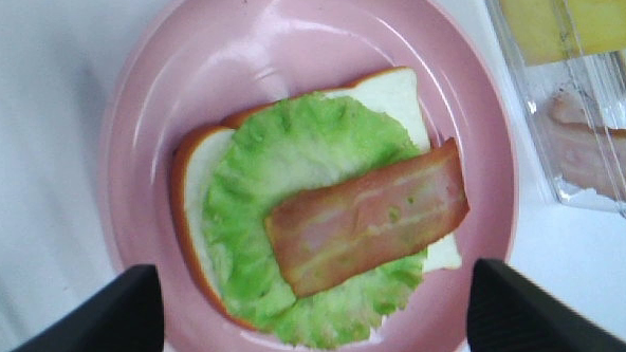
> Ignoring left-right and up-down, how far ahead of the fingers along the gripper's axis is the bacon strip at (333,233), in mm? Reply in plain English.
Counting only the direction the gripper points, the bacon strip at (333,233) is ahead of the jaw tips by 99 mm.
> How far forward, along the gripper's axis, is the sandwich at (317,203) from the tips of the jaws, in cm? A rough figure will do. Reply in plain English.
The sandwich at (317,203) lies ahead of the gripper tips, along the gripper axis, by 10 cm.
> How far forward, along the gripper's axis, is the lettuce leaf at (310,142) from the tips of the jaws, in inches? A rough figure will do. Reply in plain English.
The approach depth from the fingertips to the lettuce leaf at (310,142) is about 5 in.
